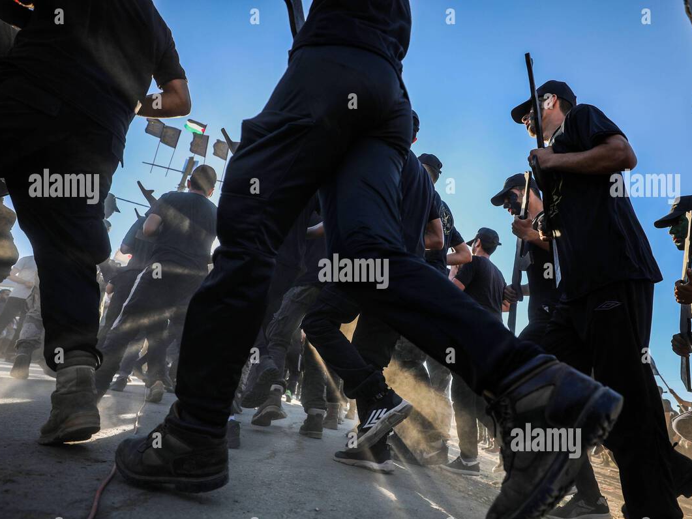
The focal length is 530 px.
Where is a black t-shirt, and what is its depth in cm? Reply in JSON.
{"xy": [594, 215], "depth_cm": 154.0}
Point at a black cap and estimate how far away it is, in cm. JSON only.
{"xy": [541, 94], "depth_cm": 215.7}
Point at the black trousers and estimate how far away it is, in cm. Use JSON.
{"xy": [351, 222], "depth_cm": 119.2}
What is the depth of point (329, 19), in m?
1.288
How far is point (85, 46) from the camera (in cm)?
147.6
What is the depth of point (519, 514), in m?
0.914
